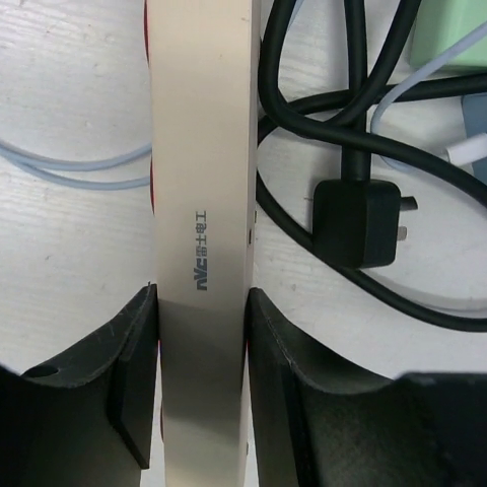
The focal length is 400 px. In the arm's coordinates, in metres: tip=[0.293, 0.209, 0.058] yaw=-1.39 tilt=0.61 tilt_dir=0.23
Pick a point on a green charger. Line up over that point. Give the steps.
Green charger: at (445, 20)
Spot straight below the gripper: (203, 297)
Offset right in the image ≈ 0.083 m
Offset up in the image ≈ 0.098 m
Image right, in the arm's axes = (cos(yaw), sin(yaw)) = (cos(-1.39), sin(-1.39)) = (0.180, -0.984)
Image up, in the arm's axes = (-sin(yaw), cos(yaw)) = (0.984, 0.180)
Move = offset right · image right + offset up · image up = 0.083 · (0.180, -0.984) + 0.098 · (0.984, 0.180) = (0.111, -0.064) m
Target = tip + move = (0.293, 0.209) + (0.111, -0.064) = (0.404, 0.145) m
Length of the move = √(0.111² + (-0.064)²) = 0.128 m
Already lined up (within 0.02 m)? 0.128 ≥ 0.02, so no
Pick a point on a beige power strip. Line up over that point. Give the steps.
Beige power strip: at (204, 43)
Spot straight below the gripper: (203, 297)
Offset right in the image ≈ 0.001 m
Offset up in the image ≈ 0.082 m
Image right, in the arm's axes = (cos(yaw), sin(yaw)) = (cos(-1.39), sin(-1.39)) = (0.180, -0.984)
Image up, in the arm's axes = (-sin(yaw), cos(yaw)) = (0.984, 0.180)
Move = offset right · image right + offset up · image up = 0.001 · (0.180, -0.984) + 0.082 · (0.984, 0.180) = (0.081, 0.014) m
Target = tip + move = (0.293, 0.209) + (0.081, 0.014) = (0.374, 0.223) m
Length of the move = √(0.081² + 0.014²) = 0.082 m
Already lined up (within 0.02 m)? 0.082 ≥ 0.02, so no
